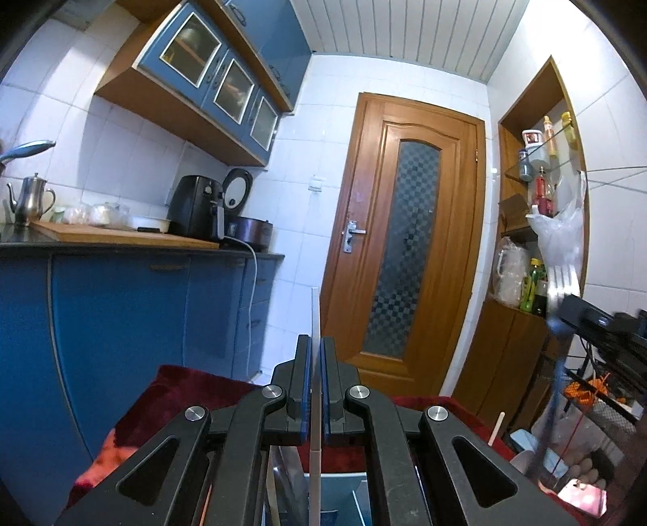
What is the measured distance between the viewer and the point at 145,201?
36.59 inches

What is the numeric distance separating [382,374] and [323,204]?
3.443 ft

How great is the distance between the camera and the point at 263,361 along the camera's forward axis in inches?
60.24

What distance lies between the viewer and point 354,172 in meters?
1.33

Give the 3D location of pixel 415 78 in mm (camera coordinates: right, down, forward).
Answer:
(675, -1369, 1220)

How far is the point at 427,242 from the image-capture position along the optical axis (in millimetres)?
1287

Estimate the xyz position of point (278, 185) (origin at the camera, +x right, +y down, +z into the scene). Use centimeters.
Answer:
(-24.2, -55.9, 144.3)

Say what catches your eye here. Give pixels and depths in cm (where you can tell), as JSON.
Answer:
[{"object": "wooden door", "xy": [409, 243], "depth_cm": 130.6}, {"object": "thin white stick", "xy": [316, 308]}, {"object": "kettle", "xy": [28, 198]}, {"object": "box", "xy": [344, 498]}, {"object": "red cloth", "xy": [194, 389], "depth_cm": 33.2}]

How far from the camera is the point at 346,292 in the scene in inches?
54.25

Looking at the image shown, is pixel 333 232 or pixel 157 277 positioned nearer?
pixel 157 277

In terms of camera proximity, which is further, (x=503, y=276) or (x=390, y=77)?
(x=390, y=77)

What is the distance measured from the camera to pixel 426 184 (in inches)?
49.79

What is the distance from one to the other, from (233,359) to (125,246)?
84.5 cm

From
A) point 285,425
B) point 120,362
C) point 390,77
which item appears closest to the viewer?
point 285,425

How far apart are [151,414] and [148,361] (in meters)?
0.44

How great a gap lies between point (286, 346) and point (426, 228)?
1.08 m

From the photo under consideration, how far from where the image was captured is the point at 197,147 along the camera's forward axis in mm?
1147

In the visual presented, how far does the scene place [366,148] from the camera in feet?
4.29
